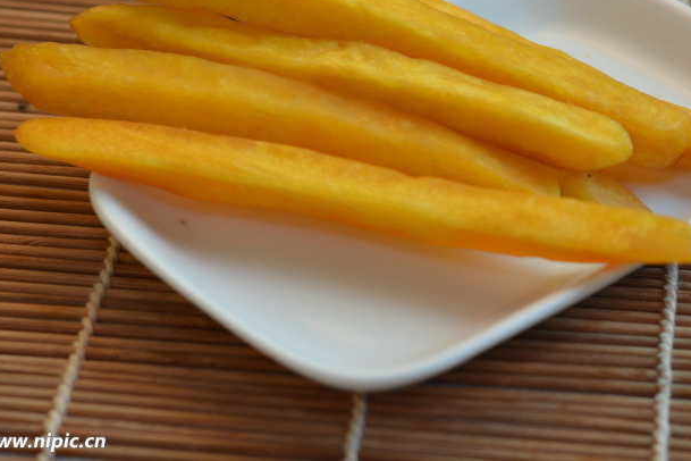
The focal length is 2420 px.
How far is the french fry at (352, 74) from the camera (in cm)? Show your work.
Opposite edges: (83, 11), (632, 152)
Physical size: about 10.6 cm
Size in the image = sqrt((632 - 83)^2 + (152 - 11)^2) = 567 px
Distance from the camera = focal length * physical size / size in the image = 2420 * 10.6 / 567 = 45.2 cm
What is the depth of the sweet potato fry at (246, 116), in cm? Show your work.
Opposite edges: (3, 74), (551, 169)
Physical size: about 10.2 cm
Size in the image = sqrt((551 - 3)^2 + (169 - 74)^2) = 556 px
Distance from the camera = focal length * physical size / size in the image = 2420 * 10.2 / 556 = 44.4 cm
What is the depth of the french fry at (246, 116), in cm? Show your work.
Opposite edges: (3, 74), (551, 169)
Physical size: about 10.2 cm
Size in the image = sqrt((551 - 3)^2 + (169 - 74)^2) = 556 px
Distance from the camera = focal length * physical size / size in the image = 2420 * 10.2 / 556 = 44.4 cm
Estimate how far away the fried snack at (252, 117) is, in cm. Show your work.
Opposite edges: (2, 70), (546, 165)
Physical size: about 10.1 cm
Size in the image = sqrt((546 - 2)^2 + (165 - 70)^2) = 552 px
Distance from the camera = focal length * physical size / size in the image = 2420 * 10.1 / 552 = 44.3 cm
